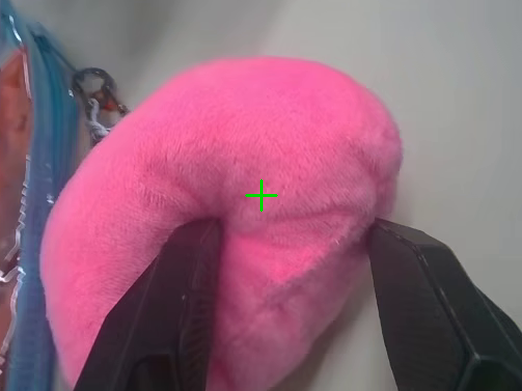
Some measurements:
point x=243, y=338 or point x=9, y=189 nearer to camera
point x=243, y=338
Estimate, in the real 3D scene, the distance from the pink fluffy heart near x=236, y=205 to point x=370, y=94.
around 4.3 centimeters
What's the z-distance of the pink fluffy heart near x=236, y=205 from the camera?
around 9.3 centimeters
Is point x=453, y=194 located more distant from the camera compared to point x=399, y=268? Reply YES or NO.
YES
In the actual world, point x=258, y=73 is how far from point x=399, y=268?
around 5.6 centimeters
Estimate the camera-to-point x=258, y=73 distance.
around 10.0 centimeters
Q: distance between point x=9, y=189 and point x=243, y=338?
around 8.9 centimeters
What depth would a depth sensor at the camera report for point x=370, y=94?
around 10.0 centimeters
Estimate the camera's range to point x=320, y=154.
around 8.8 centimeters
